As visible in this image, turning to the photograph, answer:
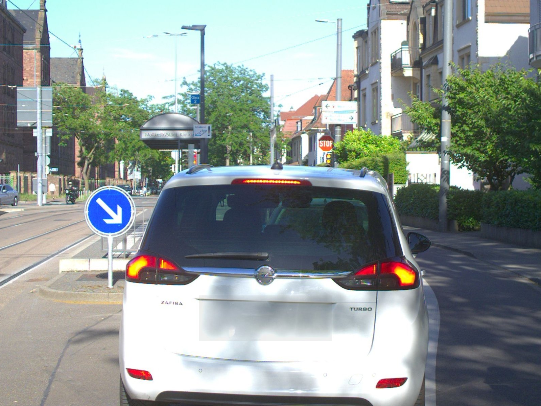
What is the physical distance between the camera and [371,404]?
619 cm

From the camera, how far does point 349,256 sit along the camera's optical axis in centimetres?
632

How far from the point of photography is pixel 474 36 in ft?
171

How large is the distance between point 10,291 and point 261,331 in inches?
407

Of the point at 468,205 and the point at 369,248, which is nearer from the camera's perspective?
the point at 369,248

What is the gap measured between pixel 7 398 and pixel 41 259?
14.9 metres

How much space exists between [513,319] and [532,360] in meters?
2.90

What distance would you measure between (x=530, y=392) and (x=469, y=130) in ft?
87.3

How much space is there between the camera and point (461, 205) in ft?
113

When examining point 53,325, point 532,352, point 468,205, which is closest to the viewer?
point 532,352

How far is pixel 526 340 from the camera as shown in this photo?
12.0 meters

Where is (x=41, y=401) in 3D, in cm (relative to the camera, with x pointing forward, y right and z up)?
(806, -160, -137)

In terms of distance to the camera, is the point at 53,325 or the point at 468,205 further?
the point at 468,205

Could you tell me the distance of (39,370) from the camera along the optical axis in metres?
9.43

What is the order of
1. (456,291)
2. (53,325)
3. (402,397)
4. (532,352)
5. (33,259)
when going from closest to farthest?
(402,397), (532,352), (53,325), (456,291), (33,259)

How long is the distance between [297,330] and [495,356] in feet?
15.9

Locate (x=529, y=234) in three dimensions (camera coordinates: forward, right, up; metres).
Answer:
(27.76, 6.19, -0.76)

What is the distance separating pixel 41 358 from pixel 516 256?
636 inches

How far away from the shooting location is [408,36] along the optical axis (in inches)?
2633

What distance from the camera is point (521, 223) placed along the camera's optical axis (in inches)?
1119

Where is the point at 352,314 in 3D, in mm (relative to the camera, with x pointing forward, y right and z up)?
(6267, 443, -599)

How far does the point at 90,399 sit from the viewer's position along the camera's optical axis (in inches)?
322

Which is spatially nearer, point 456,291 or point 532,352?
point 532,352
